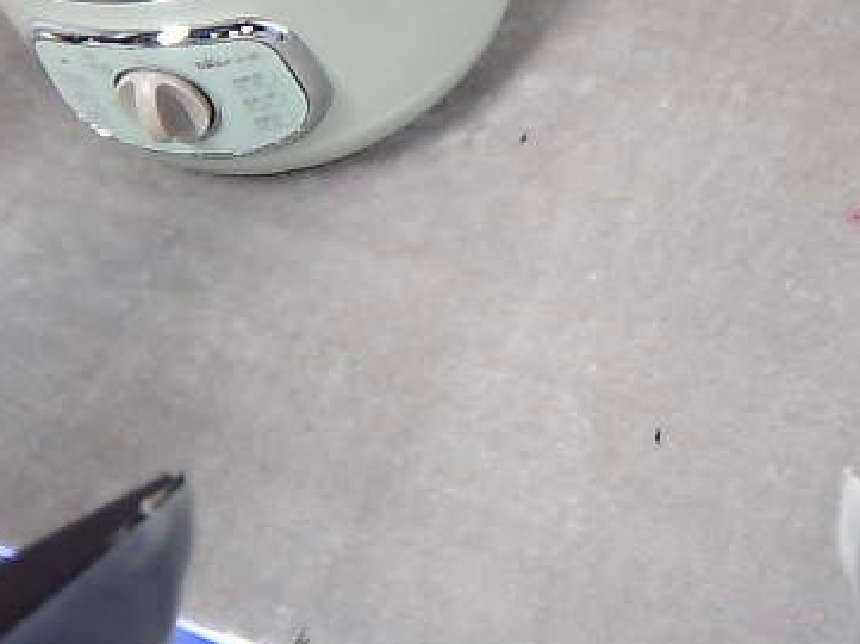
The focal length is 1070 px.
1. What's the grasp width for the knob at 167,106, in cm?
About 3.7 centimeters across.
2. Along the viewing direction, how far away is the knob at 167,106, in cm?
Roughly 43.6 centimeters.
